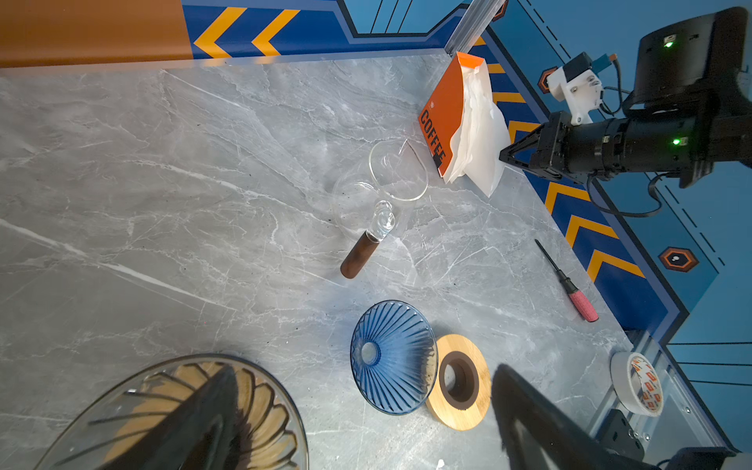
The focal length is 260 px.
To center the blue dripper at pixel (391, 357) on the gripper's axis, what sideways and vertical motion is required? Right by 1.2 inches, down by 7.0 inches
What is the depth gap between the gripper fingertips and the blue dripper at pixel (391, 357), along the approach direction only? About 6.1 inches
